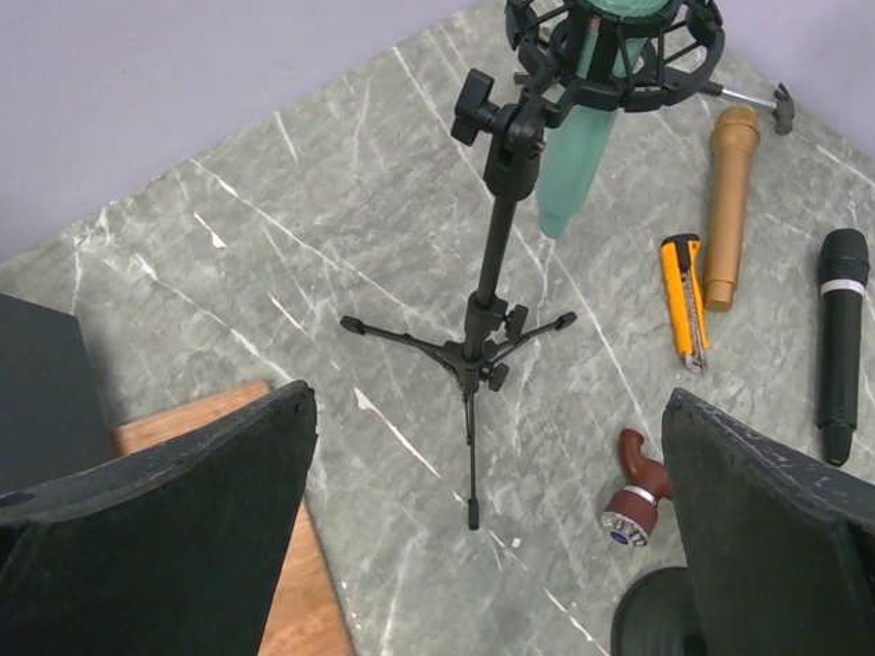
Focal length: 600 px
Prompt: what's the side-to-side gap from the fingers to the wooden board located at (x=305, y=622)
[a] left: 13 centimeters
[b] right: 13 centimeters
Response: a

Prompt: what's the side-to-side gap from the fingers to the teal microphone located at (x=578, y=140)
[a] right: 4 centimeters
[b] left: 4 centimeters
Response: a

Prompt: Teleop check — nudging the hand 40 centimeters forward, would it still be short of the teal microphone located at (x=578, y=140)?
[a] Yes
[b] No
Response: b

Prompt: Does the tripod stand located at (x=472, y=357) lie on the left-hand or right-hand side of the gripper?
[a] right
[b] left
Response: b

